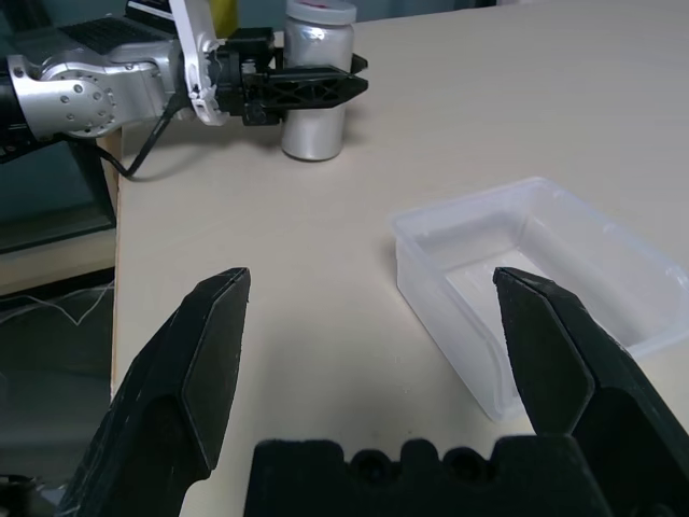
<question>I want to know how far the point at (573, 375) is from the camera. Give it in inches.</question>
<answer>3.3 inches.</answer>
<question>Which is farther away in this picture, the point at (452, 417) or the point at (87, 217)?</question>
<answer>The point at (87, 217).</answer>
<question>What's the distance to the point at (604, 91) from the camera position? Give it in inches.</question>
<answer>18.3 inches.</answer>
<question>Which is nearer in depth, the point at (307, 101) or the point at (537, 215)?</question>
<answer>The point at (537, 215).</answer>
